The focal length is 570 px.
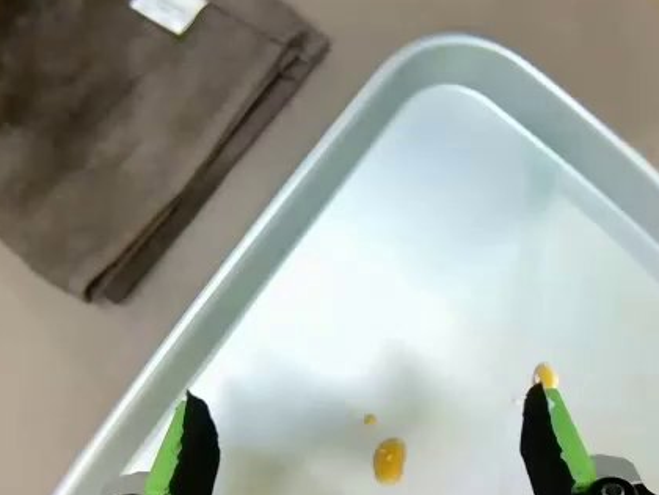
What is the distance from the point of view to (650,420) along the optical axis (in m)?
0.258

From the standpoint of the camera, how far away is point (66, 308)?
24.0 centimetres

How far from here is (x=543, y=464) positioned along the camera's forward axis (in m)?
0.112

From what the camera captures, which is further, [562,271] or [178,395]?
[562,271]

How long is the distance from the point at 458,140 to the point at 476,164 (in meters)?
0.014

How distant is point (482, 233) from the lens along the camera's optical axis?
0.262m

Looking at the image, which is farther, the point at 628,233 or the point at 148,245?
the point at 628,233

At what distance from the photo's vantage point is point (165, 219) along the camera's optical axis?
241 mm

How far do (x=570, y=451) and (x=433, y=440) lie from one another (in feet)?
0.498

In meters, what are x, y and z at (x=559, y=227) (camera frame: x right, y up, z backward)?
(0.113, 0.010, -0.268)

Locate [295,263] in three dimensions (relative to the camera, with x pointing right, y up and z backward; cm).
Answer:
(-1.5, -0.7, -25.0)

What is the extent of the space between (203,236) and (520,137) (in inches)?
6.29

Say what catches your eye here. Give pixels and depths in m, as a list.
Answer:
- silver tray (316, 183): 0.238 m

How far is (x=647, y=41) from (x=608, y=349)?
0.611 ft

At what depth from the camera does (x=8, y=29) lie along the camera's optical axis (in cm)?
24.1

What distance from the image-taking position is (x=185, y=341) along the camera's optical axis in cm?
22.0

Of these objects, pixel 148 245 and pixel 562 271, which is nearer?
pixel 148 245

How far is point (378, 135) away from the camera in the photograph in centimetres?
26.1
